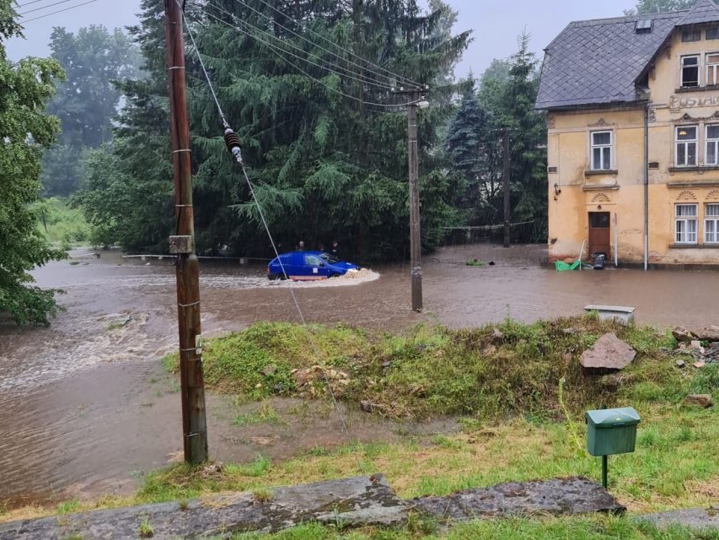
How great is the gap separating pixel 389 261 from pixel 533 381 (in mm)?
24142

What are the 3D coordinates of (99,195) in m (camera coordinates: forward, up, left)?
(46.01, 5.28, 18.36)

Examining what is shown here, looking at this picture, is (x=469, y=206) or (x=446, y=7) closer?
(x=446, y=7)

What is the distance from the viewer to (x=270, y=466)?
882cm

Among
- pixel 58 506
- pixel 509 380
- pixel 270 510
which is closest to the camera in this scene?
pixel 270 510

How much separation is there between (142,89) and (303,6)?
11.7 metres

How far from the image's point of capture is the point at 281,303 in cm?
2257

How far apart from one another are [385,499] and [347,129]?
96.0ft

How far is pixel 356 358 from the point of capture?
1300 centimetres

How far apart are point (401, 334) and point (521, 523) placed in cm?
1071

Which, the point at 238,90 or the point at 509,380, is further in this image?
the point at 238,90

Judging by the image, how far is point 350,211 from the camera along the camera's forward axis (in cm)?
3159

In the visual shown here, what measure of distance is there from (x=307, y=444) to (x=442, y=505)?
4.34m

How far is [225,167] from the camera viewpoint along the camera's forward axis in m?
33.6

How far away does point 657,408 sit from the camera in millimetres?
10076

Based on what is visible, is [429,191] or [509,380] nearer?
[509,380]

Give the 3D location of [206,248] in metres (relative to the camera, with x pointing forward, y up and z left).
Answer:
(38.37, 1.27, 9.07)

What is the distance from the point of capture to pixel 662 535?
471 centimetres

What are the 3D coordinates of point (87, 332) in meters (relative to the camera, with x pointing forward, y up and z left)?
(19.29, -1.86, 8.07)

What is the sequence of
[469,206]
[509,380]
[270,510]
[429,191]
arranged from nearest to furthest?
[270,510] → [509,380] → [429,191] → [469,206]

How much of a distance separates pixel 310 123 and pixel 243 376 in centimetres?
2301

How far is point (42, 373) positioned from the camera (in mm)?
15187

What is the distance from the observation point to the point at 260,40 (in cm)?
3147
